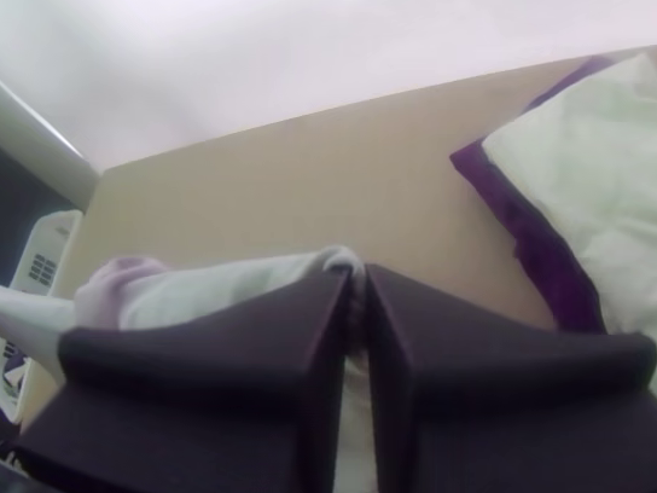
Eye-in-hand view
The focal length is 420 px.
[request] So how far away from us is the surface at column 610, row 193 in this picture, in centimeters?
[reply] 24.4 cm
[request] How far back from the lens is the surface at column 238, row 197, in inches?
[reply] 23.6 in
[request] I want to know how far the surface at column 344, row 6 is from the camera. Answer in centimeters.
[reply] 54.1 cm
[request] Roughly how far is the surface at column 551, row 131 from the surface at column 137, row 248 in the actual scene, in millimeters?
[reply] 661 mm
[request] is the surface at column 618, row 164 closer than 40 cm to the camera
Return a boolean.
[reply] True
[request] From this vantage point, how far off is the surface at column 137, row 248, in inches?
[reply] 27.0 in
